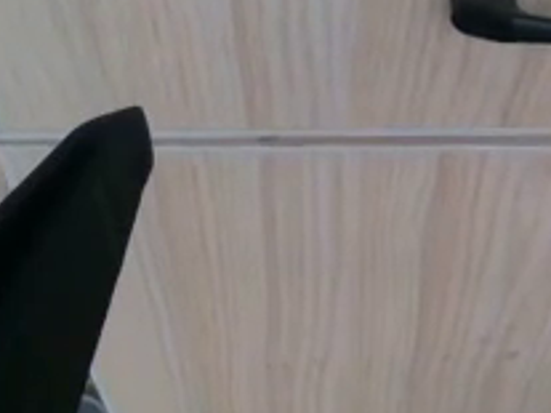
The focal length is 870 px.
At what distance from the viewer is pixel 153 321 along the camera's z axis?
1.466 ft

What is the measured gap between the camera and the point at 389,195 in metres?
0.37

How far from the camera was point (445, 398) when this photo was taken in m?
0.49

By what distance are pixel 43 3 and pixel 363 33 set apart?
0.347 feet

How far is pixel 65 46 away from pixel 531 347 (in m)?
0.28

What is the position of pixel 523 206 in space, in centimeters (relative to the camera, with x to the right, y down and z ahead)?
(10.7, 0.0, 36.4)

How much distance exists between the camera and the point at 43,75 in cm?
32.8

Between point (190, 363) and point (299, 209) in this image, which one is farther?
point (190, 363)

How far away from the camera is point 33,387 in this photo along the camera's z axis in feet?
0.31

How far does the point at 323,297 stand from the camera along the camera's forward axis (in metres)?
0.42

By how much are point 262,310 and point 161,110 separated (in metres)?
0.13

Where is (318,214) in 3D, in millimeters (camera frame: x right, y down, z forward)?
(20, 3, 378)

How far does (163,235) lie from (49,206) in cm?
29.4

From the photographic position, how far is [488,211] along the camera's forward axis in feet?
1.21

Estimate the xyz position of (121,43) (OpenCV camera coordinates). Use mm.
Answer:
(-52, -57, 313)

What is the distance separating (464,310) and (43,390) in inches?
13.79

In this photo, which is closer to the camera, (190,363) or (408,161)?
(408,161)

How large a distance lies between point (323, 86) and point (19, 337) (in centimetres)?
24.6

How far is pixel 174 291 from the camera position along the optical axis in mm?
427

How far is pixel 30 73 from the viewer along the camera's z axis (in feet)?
1.07
